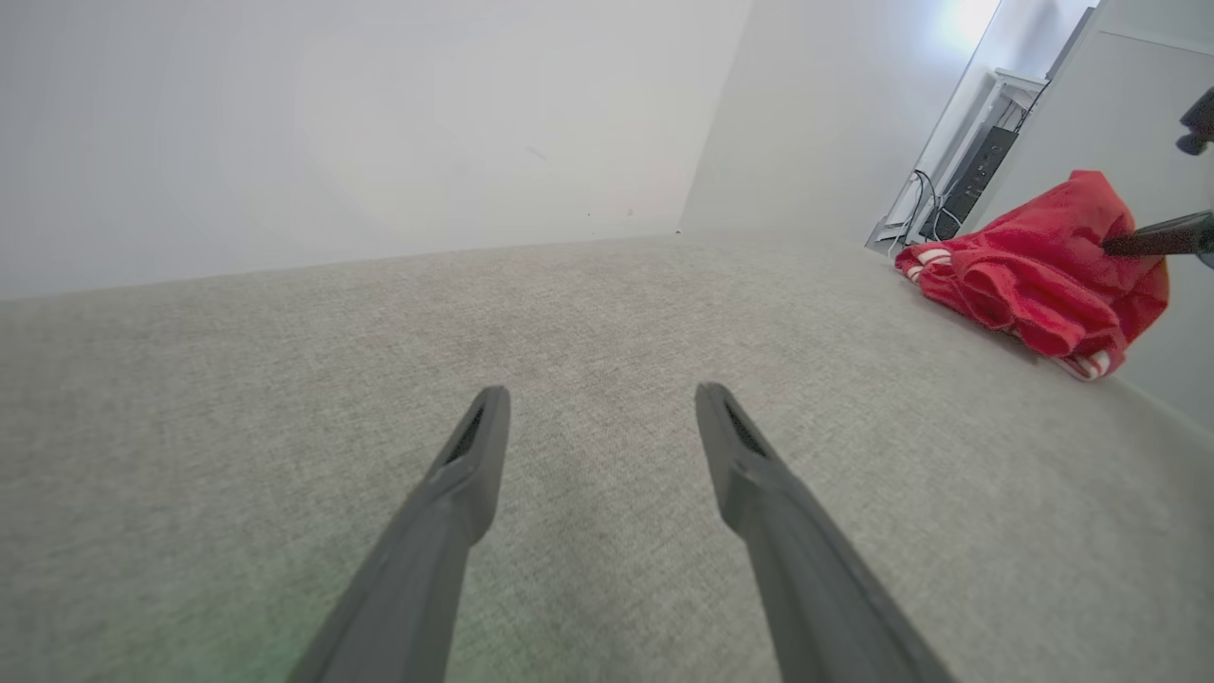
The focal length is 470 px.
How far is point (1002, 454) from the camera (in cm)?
19.8
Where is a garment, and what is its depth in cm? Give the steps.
Location: (1034, 266)
Edge pixels: (998, 218), (1110, 373)
Apparent size = sqrt((1110 - 998)**2 + (373 - 218)**2) = 191 px
Actual size ~ 13.6 cm
Depth = focal length * actual size / apparent size = 470 * 13.6 / 191 = 33.5 cm
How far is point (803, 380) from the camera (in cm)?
20.6
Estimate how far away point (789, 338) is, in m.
0.24
